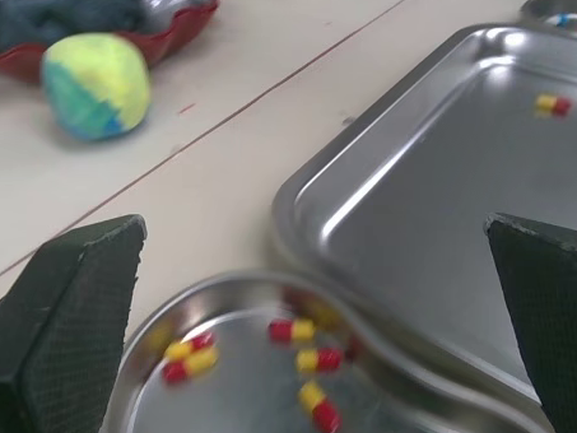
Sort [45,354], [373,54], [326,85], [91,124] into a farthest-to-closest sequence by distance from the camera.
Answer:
[373,54] → [326,85] → [91,124] → [45,354]

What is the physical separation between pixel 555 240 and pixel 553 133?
0.925 feet

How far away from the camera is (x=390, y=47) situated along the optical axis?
0.41 metres

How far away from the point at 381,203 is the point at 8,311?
0.768 ft

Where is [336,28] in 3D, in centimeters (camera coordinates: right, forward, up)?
(4.4, 44.6, 17.0)

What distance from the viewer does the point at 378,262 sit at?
0.814 feet

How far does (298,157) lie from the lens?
12.04 inches

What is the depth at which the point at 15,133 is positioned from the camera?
340mm

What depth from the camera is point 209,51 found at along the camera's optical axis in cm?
42.2

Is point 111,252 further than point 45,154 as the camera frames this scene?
No

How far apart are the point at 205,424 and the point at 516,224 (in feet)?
0.49

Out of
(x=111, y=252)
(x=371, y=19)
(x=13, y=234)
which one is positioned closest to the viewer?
(x=111, y=252)

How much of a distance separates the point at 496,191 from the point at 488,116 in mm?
80

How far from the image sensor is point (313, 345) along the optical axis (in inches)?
8.41

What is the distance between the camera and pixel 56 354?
0.06 meters

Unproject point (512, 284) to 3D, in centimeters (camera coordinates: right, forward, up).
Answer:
(4.0, 9.1, -1.2)

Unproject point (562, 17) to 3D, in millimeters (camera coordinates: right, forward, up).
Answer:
(246, 442, 179)

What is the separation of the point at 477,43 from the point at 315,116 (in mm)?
155

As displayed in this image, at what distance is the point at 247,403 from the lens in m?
0.20

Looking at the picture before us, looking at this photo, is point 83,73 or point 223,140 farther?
point 223,140

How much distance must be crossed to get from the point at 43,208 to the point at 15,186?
0.03 meters

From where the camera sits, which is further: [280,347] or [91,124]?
[91,124]

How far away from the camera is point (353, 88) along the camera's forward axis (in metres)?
0.37
